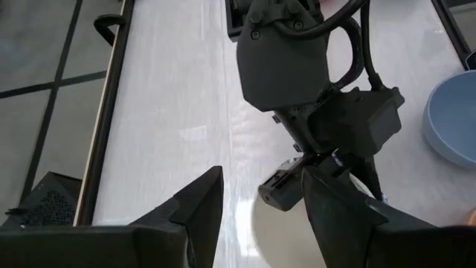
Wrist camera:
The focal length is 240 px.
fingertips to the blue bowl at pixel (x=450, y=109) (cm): 44
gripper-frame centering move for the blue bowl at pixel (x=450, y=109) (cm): right: 33, down: 4
